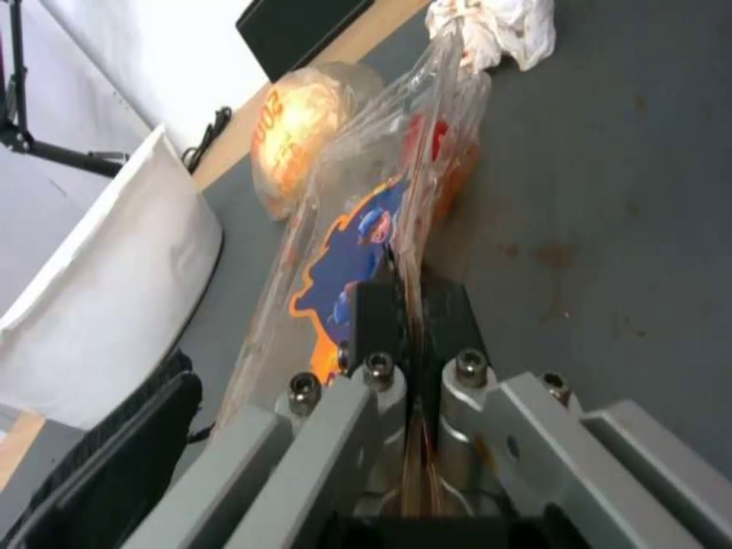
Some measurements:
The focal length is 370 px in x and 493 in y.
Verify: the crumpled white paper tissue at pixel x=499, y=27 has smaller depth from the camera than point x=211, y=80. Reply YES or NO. YES
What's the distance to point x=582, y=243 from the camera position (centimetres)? about 12 centimetres
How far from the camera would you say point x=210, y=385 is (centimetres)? about 24 centimetres
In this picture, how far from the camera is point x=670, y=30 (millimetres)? about 145 millimetres
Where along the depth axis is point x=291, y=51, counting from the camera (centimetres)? about 57 centimetres
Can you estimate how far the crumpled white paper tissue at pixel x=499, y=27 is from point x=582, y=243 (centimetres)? about 11 centimetres
